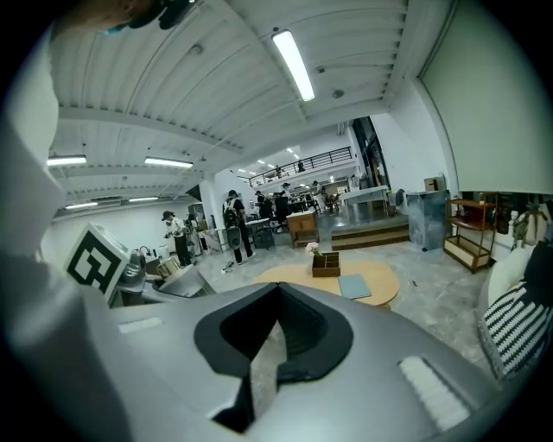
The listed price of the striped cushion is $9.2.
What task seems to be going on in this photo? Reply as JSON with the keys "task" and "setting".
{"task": "using a gripper in a furnished room, perhaps to handle or tidy items; the exact task is unclear", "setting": "large indoor space with people in the background"}

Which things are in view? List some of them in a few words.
Gripper, table, small box, flower, shelf, cushions, people, ceiling lights

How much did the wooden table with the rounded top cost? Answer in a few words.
Can't tell from the photo.

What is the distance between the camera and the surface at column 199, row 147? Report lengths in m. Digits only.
2.58

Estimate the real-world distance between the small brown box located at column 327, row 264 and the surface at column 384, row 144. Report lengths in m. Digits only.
3.40

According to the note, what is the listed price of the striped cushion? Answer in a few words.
$9.2

